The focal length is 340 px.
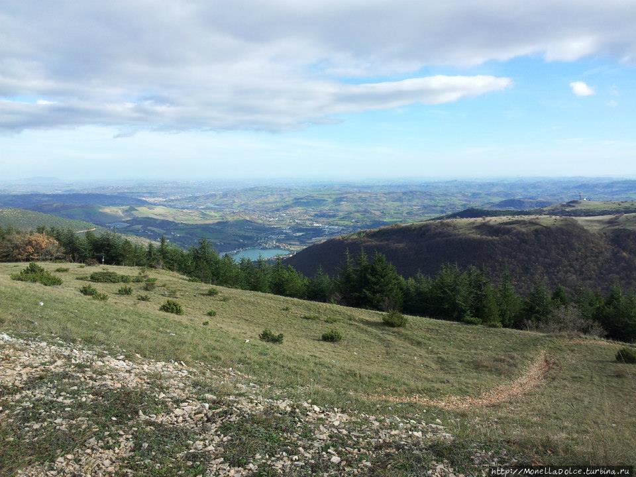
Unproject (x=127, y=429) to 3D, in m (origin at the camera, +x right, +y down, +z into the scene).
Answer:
(-4.18, 4.20, 7.57)

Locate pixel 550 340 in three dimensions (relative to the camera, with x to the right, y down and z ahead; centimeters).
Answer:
(1691, 740, 2511)

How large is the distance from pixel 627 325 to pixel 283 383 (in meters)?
41.3

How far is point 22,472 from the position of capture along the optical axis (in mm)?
6125

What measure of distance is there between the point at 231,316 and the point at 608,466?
2214 centimetres

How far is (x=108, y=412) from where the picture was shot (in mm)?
8094

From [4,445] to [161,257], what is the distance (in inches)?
2648

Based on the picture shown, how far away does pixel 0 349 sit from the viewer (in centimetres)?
1059

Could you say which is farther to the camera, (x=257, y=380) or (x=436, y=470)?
(x=257, y=380)

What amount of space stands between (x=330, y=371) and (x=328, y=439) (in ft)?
23.8

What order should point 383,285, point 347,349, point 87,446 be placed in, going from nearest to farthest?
point 87,446, point 347,349, point 383,285

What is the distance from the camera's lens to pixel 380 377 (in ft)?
51.8

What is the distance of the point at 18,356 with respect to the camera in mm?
10328

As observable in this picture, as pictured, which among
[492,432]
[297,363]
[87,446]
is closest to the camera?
[87,446]

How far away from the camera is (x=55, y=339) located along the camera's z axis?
12438 mm

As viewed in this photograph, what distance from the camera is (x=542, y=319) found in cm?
3828

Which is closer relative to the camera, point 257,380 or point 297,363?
point 257,380

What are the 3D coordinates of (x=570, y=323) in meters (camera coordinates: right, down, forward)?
(23.96, 8.09, 32.78)

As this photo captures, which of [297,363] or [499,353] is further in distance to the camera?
[499,353]

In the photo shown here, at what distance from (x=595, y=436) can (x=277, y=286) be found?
50506mm

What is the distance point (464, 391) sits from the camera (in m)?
15.4

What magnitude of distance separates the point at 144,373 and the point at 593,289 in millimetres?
94796

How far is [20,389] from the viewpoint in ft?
28.2
